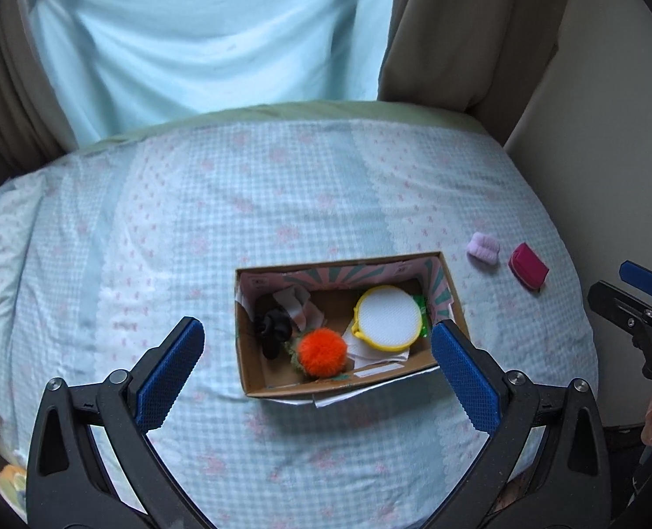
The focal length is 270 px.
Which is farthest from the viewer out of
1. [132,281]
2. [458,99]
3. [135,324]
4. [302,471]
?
[458,99]

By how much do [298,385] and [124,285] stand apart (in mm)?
383

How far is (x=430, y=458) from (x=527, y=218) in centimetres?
62.8

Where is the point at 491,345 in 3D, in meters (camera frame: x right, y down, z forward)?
(0.323, 0.164, 0.440)

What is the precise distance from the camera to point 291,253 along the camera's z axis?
48.8 centimetres

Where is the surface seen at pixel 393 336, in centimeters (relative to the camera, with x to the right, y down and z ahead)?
(10.1, 10.9, 38.9)

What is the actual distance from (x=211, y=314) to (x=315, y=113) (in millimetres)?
582

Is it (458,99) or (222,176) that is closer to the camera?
(222,176)

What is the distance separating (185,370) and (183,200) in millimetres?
522

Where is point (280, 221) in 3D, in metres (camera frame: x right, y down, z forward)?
(-0.088, -0.084, 0.512)

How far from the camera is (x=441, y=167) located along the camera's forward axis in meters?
0.616

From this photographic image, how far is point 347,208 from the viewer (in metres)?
0.537

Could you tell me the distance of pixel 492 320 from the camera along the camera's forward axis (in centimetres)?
46.2

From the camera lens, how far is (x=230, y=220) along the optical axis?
0.503 meters

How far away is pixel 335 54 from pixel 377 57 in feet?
0.493

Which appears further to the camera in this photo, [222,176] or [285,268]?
[222,176]

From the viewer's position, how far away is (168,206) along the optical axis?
1.650 ft

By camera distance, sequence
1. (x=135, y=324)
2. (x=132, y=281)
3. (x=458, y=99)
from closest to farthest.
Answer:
(x=135, y=324)
(x=132, y=281)
(x=458, y=99)

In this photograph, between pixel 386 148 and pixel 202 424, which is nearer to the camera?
pixel 202 424

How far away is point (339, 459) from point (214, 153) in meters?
0.685

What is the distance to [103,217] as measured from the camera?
473 millimetres

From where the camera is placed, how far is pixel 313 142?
60.7 centimetres

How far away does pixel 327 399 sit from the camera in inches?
12.10
